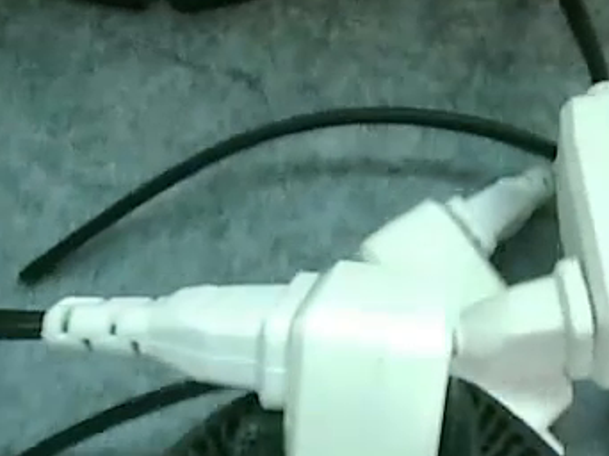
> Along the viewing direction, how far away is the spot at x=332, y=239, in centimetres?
19.9 cm
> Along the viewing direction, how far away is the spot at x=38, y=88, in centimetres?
21.9 cm
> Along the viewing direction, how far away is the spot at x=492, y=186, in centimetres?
18.1 cm
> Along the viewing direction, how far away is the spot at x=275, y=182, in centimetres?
20.5 cm
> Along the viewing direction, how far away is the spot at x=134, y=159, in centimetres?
21.0 cm
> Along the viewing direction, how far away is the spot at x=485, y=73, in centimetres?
21.1 cm
